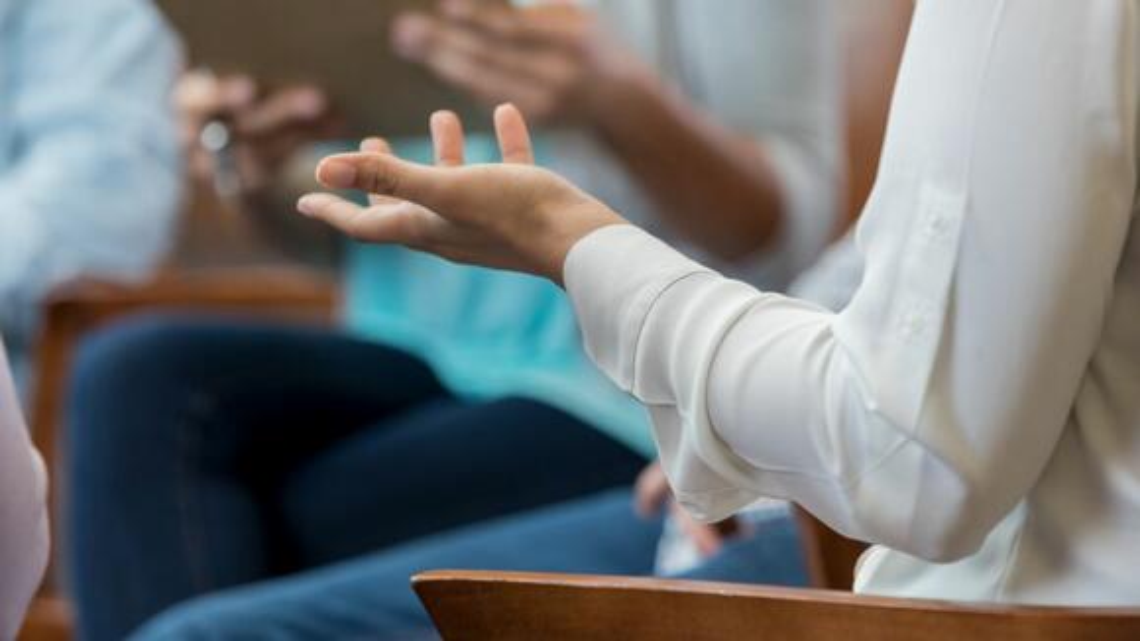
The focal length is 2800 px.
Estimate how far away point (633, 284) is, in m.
1.512
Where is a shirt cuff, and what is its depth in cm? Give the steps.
Position in the image: (620, 291)
Endpoints: (602, 370), (635, 227)
Size in pixels = √((635 − 602)² + (370 − 227)²) = 147 px
Actual size ≈ 8.0 cm
Depth = focal length × actual size ÷ size in pixels = 2800 × 8.0 ÷ 147 = 152.4 cm
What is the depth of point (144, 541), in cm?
225.3
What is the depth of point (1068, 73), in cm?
140.1
